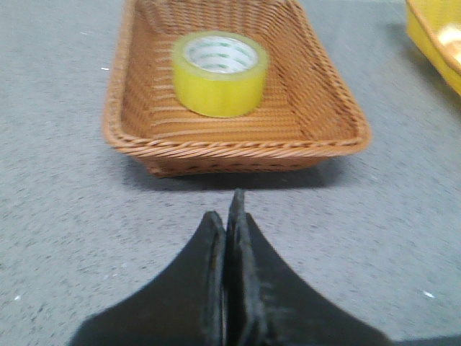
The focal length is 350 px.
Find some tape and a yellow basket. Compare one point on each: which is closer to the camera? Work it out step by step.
Tape: at (204, 82), depth ≈ 37.1 cm
Yellow basket: at (425, 30), depth ≈ 51.1 cm
Depths: 37.1 < 51.1
Answer: tape
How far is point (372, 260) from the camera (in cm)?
30.6
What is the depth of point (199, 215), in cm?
32.3
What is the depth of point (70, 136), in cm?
38.0
